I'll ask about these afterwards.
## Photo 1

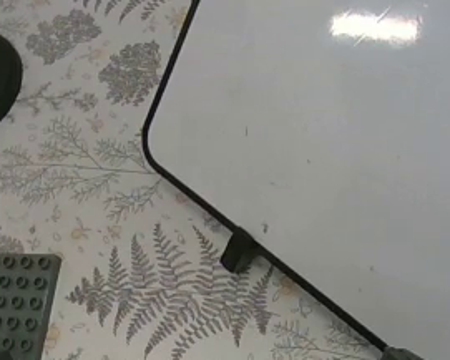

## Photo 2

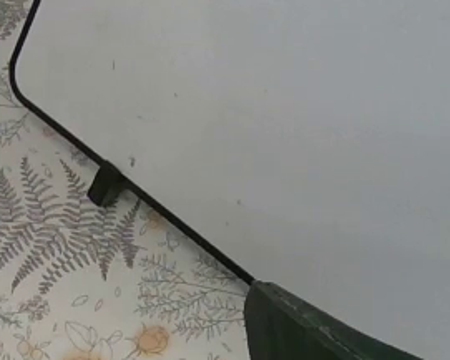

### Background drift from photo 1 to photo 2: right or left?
left

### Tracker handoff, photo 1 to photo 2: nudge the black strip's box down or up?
up

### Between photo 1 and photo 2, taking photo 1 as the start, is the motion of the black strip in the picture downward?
no

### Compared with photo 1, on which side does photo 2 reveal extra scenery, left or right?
right

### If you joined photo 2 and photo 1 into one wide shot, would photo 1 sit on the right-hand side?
no

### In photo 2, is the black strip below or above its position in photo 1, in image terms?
above

